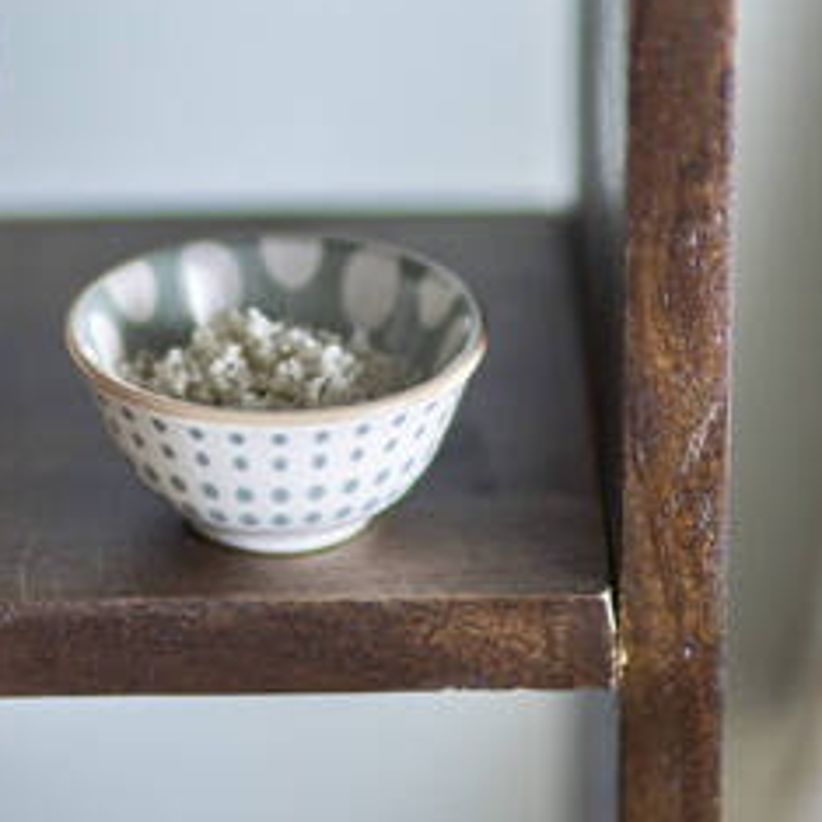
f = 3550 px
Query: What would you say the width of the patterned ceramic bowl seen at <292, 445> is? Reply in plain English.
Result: 86 millimeters wide.
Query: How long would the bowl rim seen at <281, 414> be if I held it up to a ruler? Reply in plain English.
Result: 94 millimeters.
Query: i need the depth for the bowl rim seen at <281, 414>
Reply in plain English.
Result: 786 millimeters.
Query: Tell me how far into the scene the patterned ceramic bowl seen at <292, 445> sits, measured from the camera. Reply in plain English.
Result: I'd say 786 millimeters.
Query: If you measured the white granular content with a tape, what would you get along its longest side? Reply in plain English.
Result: I'd put the white granular content at 65 millimeters.
